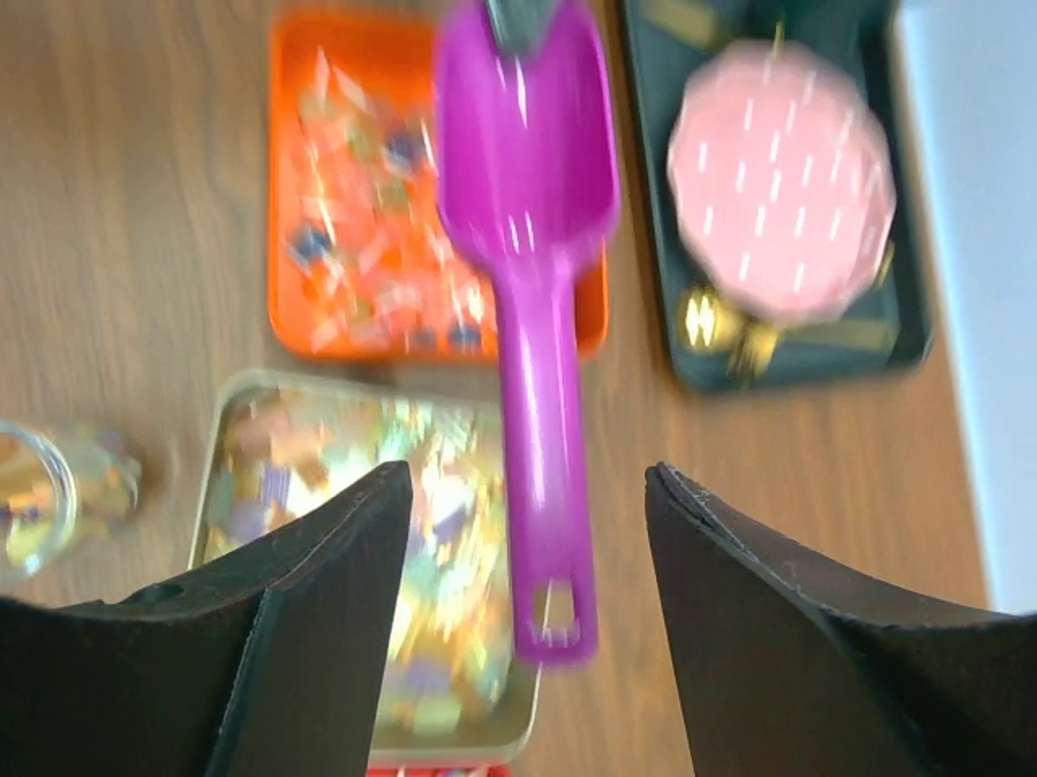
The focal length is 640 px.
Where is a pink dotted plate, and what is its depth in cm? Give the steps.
Position in the image: (780, 152)
Opposite edges: (758, 45), (804, 319)
Size in pixels = √((804 - 758)² + (319 - 45)²) = 278 px
True size ≈ 21.6 cm
Distance from the camera = focal length × true size / size in pixels = 640 × 21.6 / 278 = 49.7 cm
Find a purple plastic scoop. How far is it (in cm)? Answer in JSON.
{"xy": [527, 149], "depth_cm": 21.6}
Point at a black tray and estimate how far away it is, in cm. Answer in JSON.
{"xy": [660, 63], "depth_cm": 45.9}
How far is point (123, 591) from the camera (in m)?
0.34
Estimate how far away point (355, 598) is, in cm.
10.7
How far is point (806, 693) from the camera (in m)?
0.06
